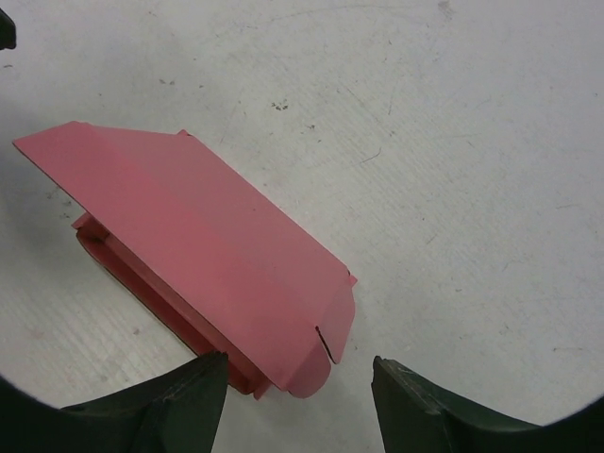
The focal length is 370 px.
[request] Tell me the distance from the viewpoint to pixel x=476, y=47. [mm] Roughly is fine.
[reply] 291 millimeters
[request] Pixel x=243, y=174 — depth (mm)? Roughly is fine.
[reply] 231 millimeters
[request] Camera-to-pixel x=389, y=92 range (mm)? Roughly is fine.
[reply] 265 millimeters
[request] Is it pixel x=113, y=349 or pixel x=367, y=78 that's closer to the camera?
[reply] pixel x=113, y=349
